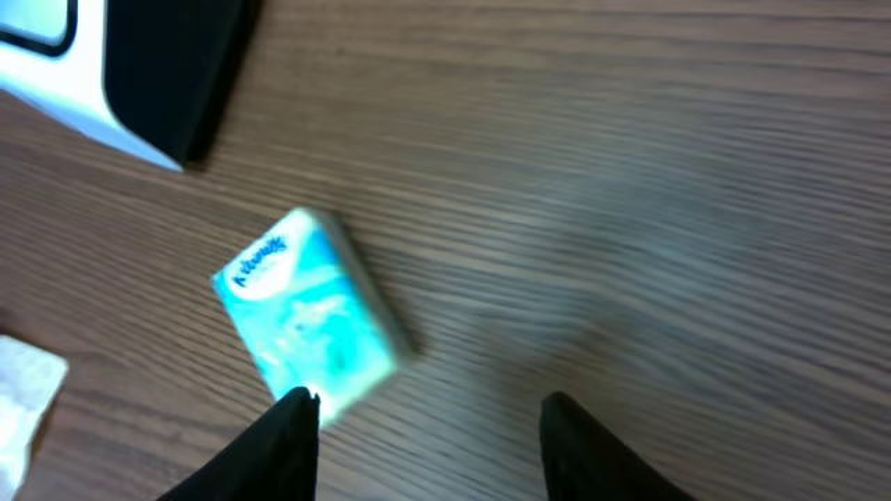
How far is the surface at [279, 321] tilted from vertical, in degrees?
87
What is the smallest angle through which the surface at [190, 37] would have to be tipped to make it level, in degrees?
84
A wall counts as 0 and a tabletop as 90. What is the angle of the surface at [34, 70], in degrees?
70
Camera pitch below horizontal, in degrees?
72
